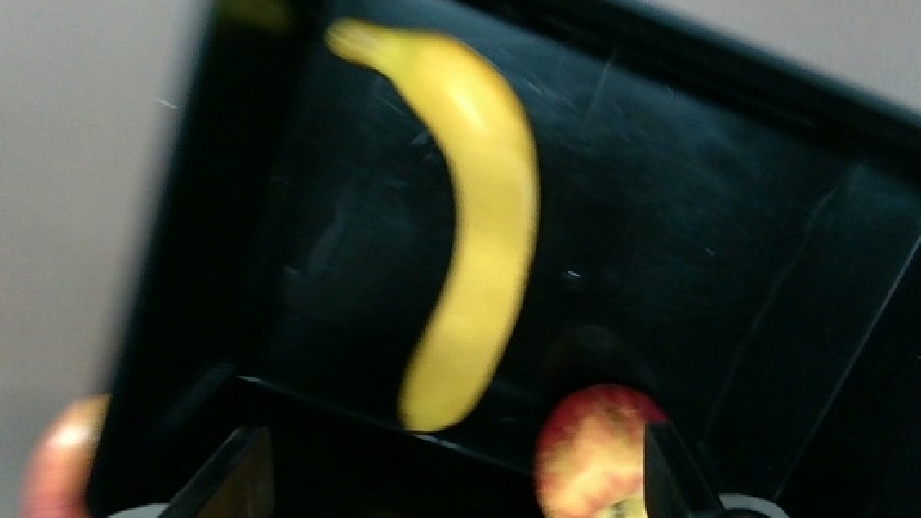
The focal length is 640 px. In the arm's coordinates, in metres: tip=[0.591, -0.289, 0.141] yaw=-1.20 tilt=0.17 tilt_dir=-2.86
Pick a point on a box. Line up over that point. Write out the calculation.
Box: pixel (825, 146)
Spot straight below the gripper: (480, 281)
Offset right in the image ≈ 0.160 m
Offset up in the image ≈ 0.049 m
Image right, in the arm's axes = (cos(yaw), sin(yaw)) = (cos(-1.20), sin(-1.20)) = (0.362, -0.932)
Image up, in the arm's axes = (-sin(yaw), cos(yaw)) = (0.932, 0.362)
Move = offset right · image right + offset up · image up = 0.160 · (0.362, -0.932) + 0.049 · (0.932, 0.362) = (0.104, -0.131) m
Target = tip + move = (0.591, -0.289) + (0.104, -0.131) = (0.695, -0.420) m
Distance to move = √(0.104² + (-0.131)²) = 0.167 m
Lined up before the move (within 0.02 m)? 0.167 ≥ 0.02, so no
